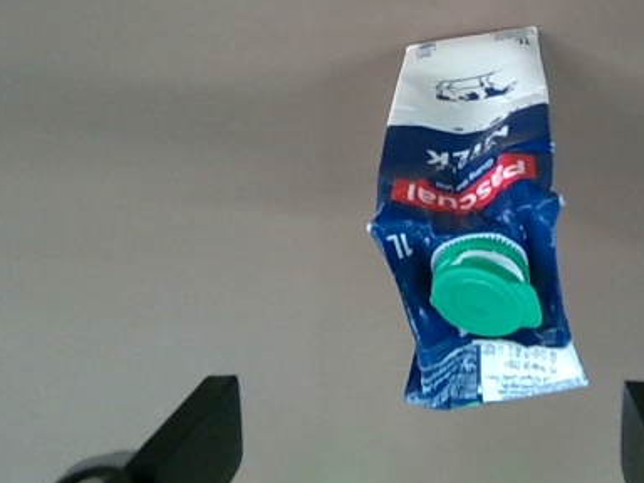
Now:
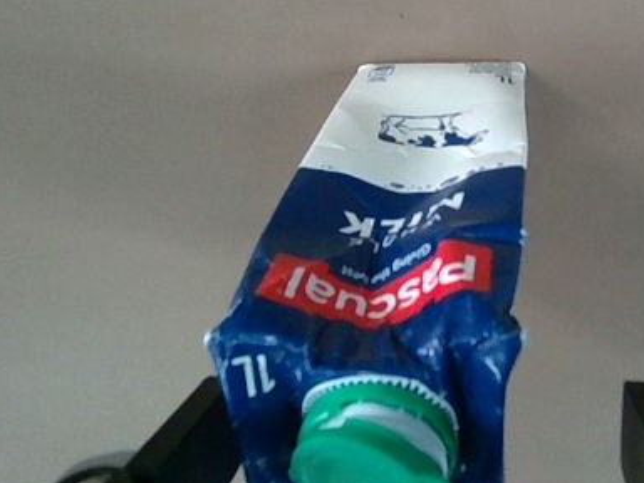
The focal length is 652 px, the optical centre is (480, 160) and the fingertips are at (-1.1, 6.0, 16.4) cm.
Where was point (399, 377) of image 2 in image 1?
[489, 233]
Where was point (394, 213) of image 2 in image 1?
[461, 147]
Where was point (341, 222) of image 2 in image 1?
[426, 157]
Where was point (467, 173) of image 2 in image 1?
[507, 113]
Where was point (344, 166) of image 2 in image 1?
[418, 121]
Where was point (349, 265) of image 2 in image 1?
[440, 181]
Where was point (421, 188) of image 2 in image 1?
[476, 128]
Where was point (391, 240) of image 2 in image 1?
[463, 163]
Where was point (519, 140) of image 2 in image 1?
[540, 85]
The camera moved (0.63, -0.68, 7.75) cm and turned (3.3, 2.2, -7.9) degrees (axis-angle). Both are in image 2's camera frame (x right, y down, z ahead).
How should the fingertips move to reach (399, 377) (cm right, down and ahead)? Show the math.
Match in image 1: (489, 233)
Lens distortion: small
Corrected for the turn = (489, 233) rotated by (-3.3, -2.2, 7.9) degrees = (451, 270)
Disparity in y = 270 - 377 = -107 px
Pixels from centre = 270 - 160 = 110 px
Depth = (focal length × move down - pixels from centre × move ahead) / disparity = (652 × (-0.68) - 110 × 7.75) / (-107) = (-443.36 - 852.5) / (-107) = -1295.86 / (-107) = 12.1 cm
Right of the camera = (x - centre x) × depth / focal length = (399 - 480) × 12.1 / 652 = -1.5 cm
Down from the camera = (y - centre y) × depth / focal length = (377 - 160) × 12.1 / 652 = 4.0 cm
Offset = (right, down, depth) - fingertips = (-1.5, 4.0, 12.1) - (-1.1, 6.0, 16.4) = (-0.4, -2.0, -4.3) cm
Between the fingers? no
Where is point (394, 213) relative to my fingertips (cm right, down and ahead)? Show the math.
Match in image 1: (461, 147)
Lens distortion: small
Corrected for the turn = (461, 147) rotated by (-3.3, -2.2, 7.9) degrees = (435, 180)
Disparity in x = 435 - 394 = 41 px
Pixels from centre = 435 - 480 = -45 px
Depth = (focal length × move right - pixels from centre × move ahead) / disparity = (652 × 0.63 - (-45) × 7.75) / 41 = (410.76 - (-348.75)) / 41 = 759.51 / 41 = 18.5 cm
Right of the camera = (x - centre x) × depth / focal length = (394 - 480) × 18.5 / 652 = -2.4 cm
Down from the camera = (y - centre y) × depth / focal length = (213 - 160) × 18.5 / 652 = 1.5 cm
Offset = (right, down, depth) - fingertips = (-2.4, 1.5, 18.5) - (-1.1, 6.0, 16.4) = (-1.3, -4.5, 2.1) cm
Between the fingers? no
